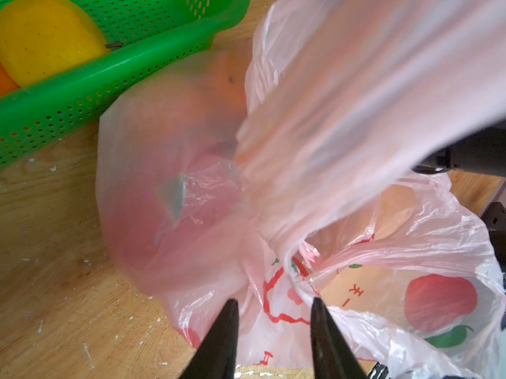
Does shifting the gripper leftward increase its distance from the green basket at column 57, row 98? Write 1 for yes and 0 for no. 0
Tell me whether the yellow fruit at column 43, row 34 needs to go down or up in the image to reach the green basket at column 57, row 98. Down
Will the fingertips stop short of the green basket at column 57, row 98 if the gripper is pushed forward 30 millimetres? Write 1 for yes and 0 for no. 1
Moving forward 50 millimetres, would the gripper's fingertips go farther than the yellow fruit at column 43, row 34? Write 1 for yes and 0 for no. 0
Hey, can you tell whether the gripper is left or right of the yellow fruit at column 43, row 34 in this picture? Right
